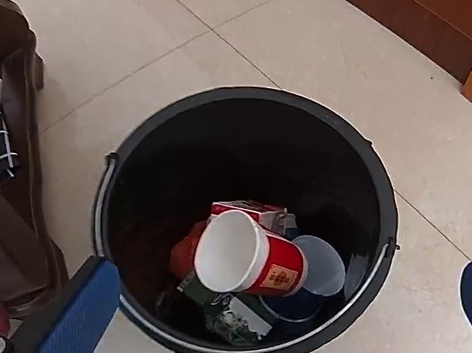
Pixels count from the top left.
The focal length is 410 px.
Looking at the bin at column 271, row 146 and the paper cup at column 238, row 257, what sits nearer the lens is the paper cup.
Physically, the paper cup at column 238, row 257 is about 3.7 inches in length.
